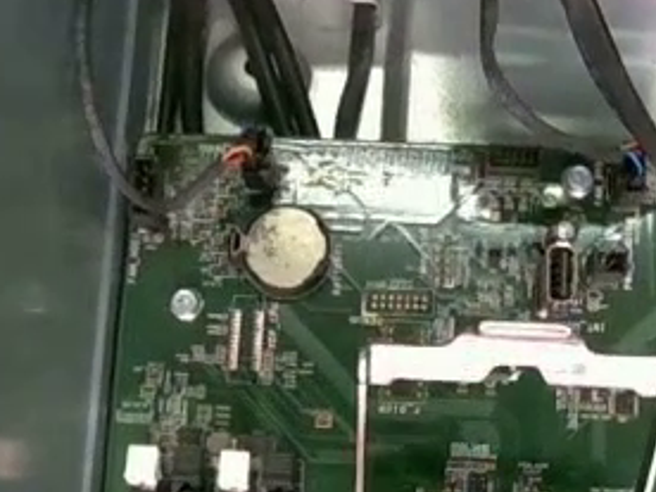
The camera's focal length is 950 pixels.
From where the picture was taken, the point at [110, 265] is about 230mm away.
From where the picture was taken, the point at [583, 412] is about 220mm away.
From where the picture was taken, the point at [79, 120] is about 214mm away.
